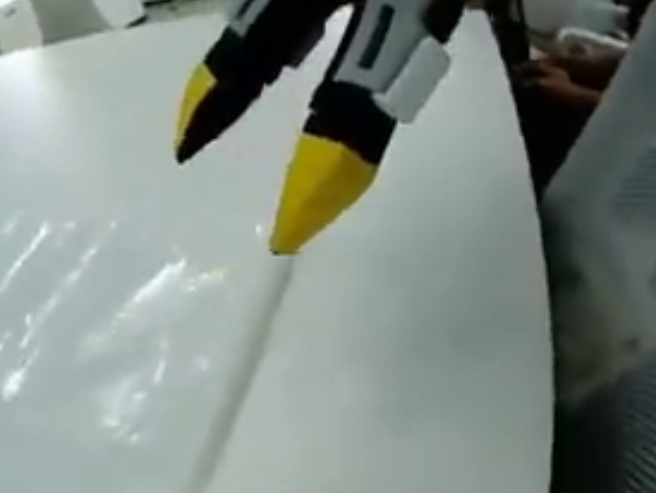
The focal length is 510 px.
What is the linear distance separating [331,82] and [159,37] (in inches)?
27.56

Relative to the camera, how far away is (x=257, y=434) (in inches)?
8.39

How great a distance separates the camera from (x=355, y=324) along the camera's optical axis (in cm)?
26.2

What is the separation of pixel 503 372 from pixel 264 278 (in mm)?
143

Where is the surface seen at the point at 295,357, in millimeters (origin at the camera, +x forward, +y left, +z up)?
(246, 15, -55)

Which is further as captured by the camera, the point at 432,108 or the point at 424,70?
the point at 432,108

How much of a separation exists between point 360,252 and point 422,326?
0.067 metres

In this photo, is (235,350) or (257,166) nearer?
(235,350)

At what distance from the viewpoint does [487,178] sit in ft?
1.180

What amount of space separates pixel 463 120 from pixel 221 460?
347mm

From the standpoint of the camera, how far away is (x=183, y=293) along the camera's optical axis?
0.936 feet

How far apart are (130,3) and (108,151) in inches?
160.17

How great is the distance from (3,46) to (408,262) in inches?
126.23

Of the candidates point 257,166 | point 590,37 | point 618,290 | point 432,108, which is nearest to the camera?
point 618,290

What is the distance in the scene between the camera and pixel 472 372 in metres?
0.234

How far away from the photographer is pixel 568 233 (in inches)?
12.03

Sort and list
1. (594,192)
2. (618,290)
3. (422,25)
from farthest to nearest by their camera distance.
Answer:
(594,192)
(618,290)
(422,25)

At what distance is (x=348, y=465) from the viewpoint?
201 millimetres

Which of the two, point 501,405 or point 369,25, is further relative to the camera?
point 501,405

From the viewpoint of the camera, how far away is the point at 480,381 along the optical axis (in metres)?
0.230

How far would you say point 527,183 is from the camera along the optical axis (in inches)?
13.93

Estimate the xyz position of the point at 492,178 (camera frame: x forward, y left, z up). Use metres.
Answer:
(0.359, -0.122, 0.051)

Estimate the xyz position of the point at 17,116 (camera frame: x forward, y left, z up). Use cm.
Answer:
(57.2, 40.2, 18.7)
